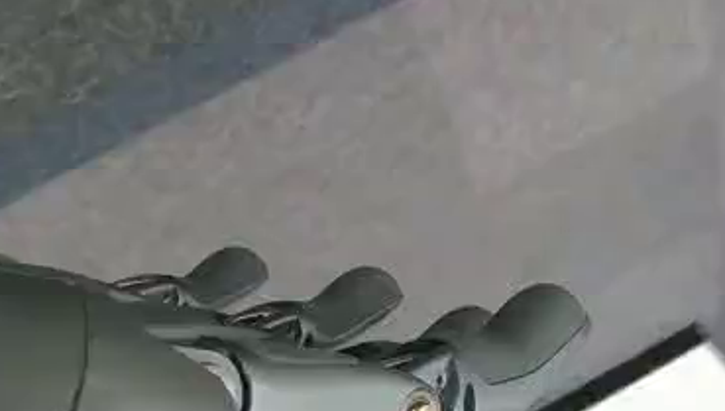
Pixel (500, 117) lies at roughly 1.47 metres from the camera.
When pixel (246, 128) and pixel (533, 179) are compared by camera distance, the farther is pixel (533, 179).
The z-distance from the camera to pixel (441, 48) is 1.31 metres.
In terms of distance to the camera, between pixel (600, 162) and pixel (686, 358) the larger belongs to pixel (686, 358).
From the lens, pixel (625, 268) is about 1.97 metres away.
Pixel (441, 48) lies at a distance from pixel (500, 117) of about 0.22 metres.
distance from pixel (533, 179) to pixel (625, 268) is roughly 0.49 metres
A string stretched from pixel (246, 128) to pixel (686, 358) would measure 1.56 metres.
